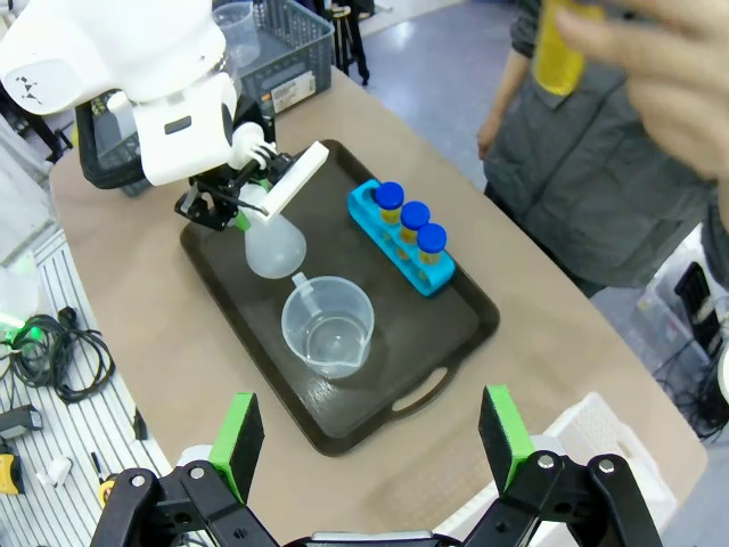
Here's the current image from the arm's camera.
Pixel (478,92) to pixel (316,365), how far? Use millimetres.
About 1964mm
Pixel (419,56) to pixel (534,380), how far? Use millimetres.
About 2082mm
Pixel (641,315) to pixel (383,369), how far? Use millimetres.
About 1400mm
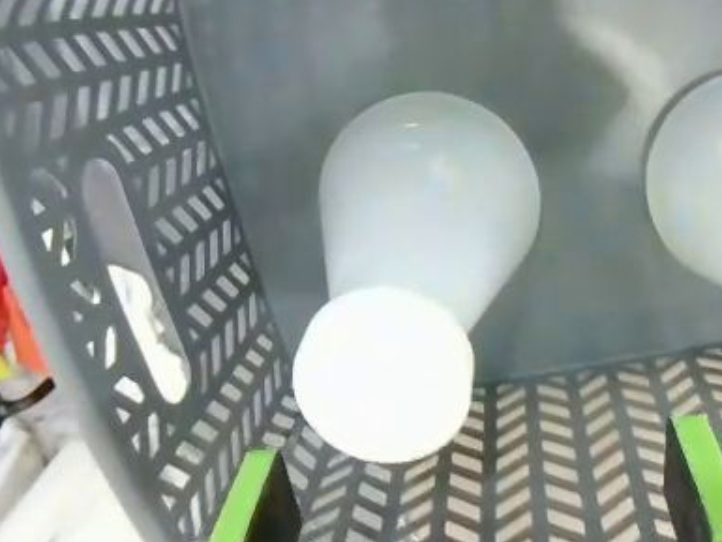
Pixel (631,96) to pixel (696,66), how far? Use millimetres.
About 29mm
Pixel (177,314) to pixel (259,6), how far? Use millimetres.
About 121mm
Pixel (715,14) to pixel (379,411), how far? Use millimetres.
About 194mm
